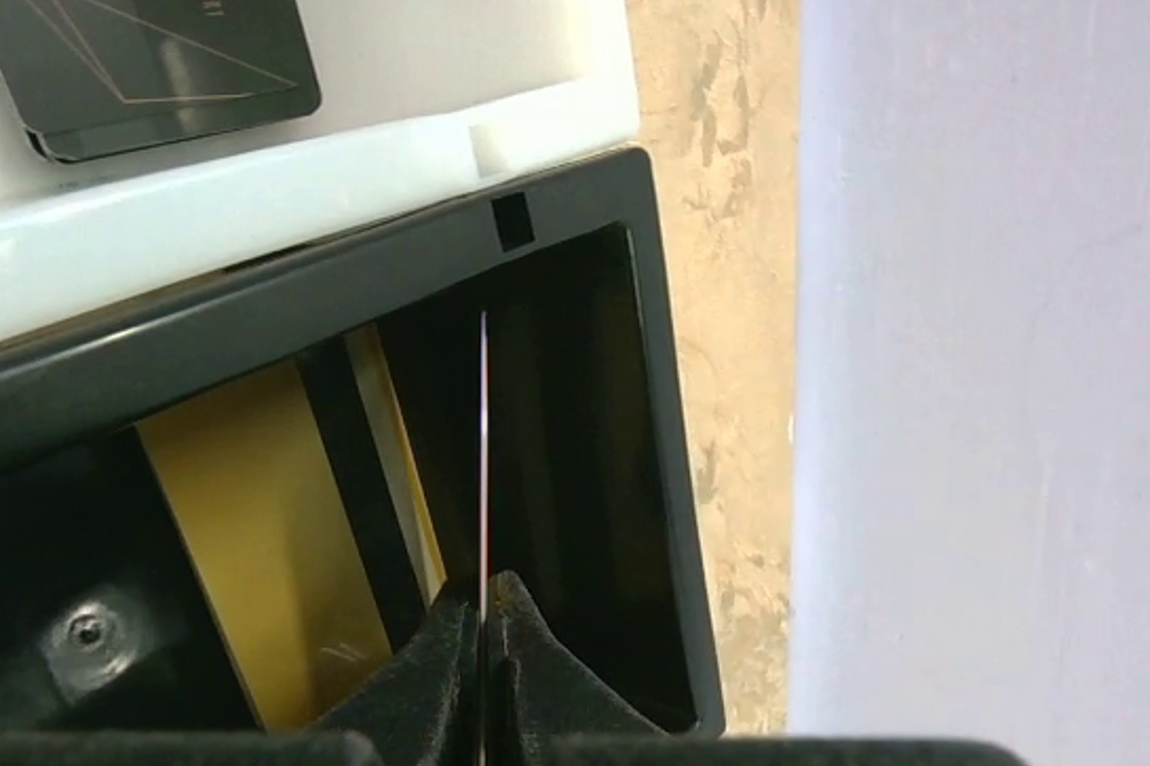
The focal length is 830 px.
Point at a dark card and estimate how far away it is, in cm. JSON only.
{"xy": [138, 45], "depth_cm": 13.6}
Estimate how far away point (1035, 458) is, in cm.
31.7
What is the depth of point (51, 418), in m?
0.075
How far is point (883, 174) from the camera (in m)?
0.332
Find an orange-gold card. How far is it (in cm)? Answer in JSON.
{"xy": [254, 534], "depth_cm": 17.0}
